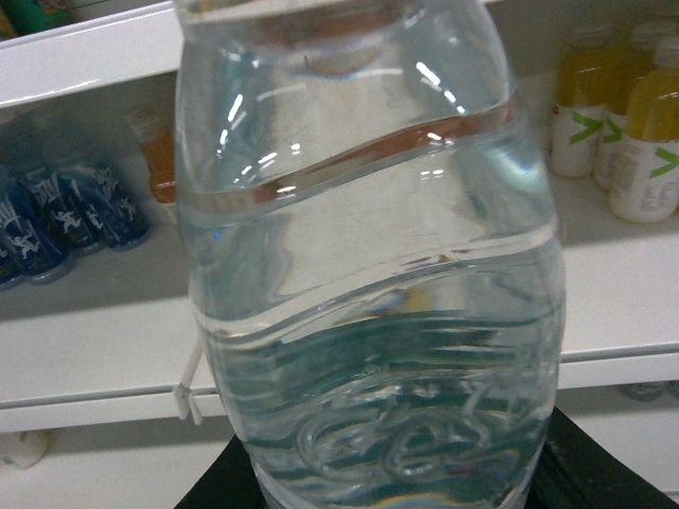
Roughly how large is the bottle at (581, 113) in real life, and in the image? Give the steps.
True size ~ 17.7 cm
Edge pixels: (573, 176), (593, 23)
Size in pixels = sqrt((593 - 573)**2 + (176 - 23)**2) = 154 px
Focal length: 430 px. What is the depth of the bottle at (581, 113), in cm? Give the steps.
Depth = focal length * true size / size in pixels = 430 * 17.7 / 154 = 49.4 cm
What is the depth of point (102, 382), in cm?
43.3
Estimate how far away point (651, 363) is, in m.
0.354
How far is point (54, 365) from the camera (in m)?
0.472
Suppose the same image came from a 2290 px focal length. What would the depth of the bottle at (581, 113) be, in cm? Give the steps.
Depth = focal length * true size / size in pixels = 2290 * 17.7 / 154 = 263.2 cm
